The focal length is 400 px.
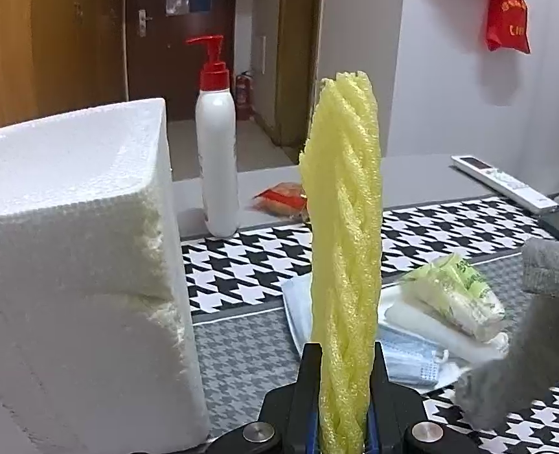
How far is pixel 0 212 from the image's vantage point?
0.12 meters

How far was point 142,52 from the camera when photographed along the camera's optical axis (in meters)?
3.34

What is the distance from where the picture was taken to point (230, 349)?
276 mm

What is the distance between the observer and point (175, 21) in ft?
10.75

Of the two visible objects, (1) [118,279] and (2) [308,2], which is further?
(2) [308,2]

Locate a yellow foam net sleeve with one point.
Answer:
(342, 254)

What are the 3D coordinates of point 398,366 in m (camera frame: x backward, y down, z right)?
(-0.234, 0.089, 0.074)

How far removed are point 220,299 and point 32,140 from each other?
19.7 centimetres

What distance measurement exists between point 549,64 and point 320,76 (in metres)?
1.17

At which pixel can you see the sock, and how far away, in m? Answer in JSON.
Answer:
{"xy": [539, 351], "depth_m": 0.153}

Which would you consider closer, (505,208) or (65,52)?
(505,208)

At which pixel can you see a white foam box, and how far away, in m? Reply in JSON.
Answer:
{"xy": [14, 293], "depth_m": 0.128}

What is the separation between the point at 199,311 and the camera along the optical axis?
31.2 cm

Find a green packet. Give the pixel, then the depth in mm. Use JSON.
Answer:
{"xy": [458, 296], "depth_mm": 265}

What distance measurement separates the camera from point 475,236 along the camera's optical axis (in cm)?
40.7

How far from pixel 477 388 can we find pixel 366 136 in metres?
0.17

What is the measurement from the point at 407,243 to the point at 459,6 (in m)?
1.30

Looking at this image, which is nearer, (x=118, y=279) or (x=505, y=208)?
(x=118, y=279)

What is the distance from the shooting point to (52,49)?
4.187ft

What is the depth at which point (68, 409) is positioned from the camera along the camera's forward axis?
163 millimetres

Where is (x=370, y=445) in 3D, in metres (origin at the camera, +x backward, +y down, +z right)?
(-0.074, 0.046, 0.018)
